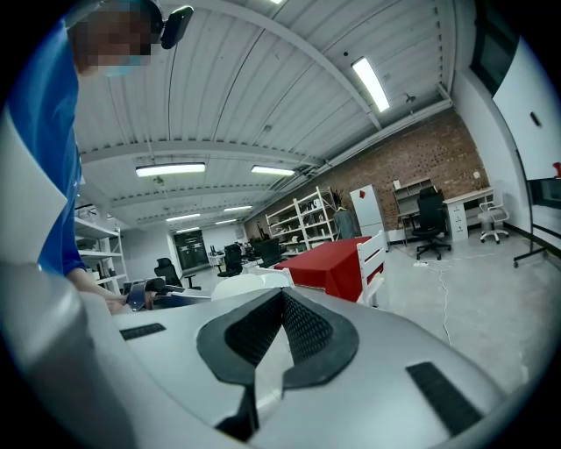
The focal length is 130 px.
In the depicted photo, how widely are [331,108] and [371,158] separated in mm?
1573

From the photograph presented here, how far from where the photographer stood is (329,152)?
3042 millimetres

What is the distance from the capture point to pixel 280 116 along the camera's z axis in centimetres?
170.7

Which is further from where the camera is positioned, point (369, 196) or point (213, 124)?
point (369, 196)

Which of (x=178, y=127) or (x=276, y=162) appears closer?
(x=178, y=127)

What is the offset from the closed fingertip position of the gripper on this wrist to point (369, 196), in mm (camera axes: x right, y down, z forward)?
(1830, -636, 2386)

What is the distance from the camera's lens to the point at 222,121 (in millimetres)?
1561

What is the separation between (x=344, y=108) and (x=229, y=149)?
6.779 feet

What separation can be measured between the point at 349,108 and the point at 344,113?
13.2cm

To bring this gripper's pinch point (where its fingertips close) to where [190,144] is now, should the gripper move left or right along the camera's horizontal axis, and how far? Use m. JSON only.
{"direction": "left", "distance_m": 1.520}

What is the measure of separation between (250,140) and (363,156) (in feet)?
8.341

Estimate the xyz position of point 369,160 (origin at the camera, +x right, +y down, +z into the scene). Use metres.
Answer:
(1.981, -1.481, 2.563)

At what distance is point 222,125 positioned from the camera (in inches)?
64.97

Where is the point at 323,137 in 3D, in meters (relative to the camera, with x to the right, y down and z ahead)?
(0.824, -1.810, 2.404)

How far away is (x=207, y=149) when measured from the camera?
1.883 metres

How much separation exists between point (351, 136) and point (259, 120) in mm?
2003

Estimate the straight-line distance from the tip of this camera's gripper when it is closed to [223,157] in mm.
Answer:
2988

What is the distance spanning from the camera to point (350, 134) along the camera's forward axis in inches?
91.99

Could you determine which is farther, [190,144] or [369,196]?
[369,196]

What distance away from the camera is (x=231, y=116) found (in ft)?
4.994

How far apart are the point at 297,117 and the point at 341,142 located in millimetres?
1402

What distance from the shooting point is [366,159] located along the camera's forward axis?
2.603 meters

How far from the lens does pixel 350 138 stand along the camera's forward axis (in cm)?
245.9

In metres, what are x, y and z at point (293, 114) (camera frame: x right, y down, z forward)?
(0.153, -1.704, 1.707)
